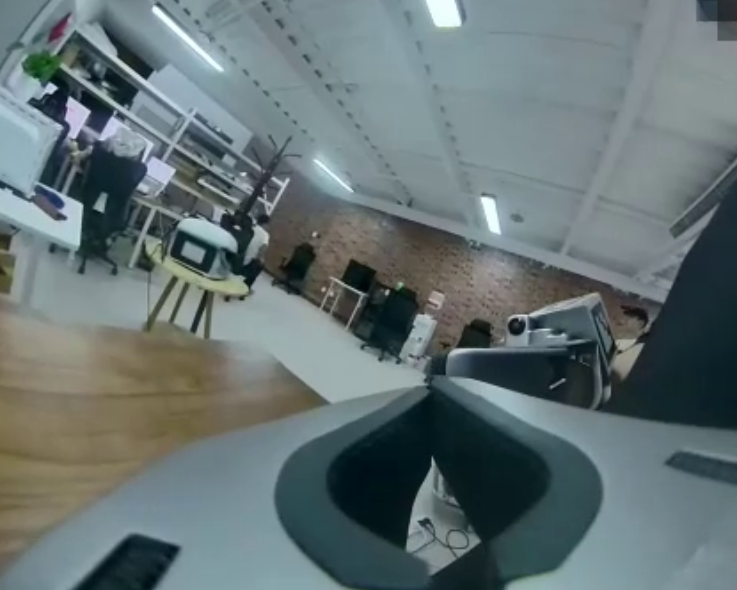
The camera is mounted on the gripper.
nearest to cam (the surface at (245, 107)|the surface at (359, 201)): the surface at (245, 107)
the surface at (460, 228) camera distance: 4.59 m
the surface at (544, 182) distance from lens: 2.48 m
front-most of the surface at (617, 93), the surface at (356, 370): the surface at (617, 93)
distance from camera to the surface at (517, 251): 4.09 m
